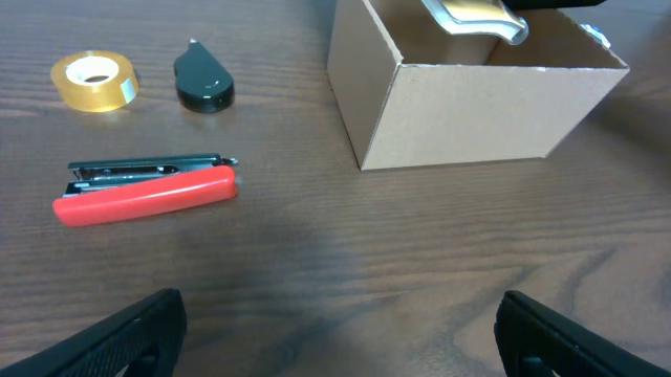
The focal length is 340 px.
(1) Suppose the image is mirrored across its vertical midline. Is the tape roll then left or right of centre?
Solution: right
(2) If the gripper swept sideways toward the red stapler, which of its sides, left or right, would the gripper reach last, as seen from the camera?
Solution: left
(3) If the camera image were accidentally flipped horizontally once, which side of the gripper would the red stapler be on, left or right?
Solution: right
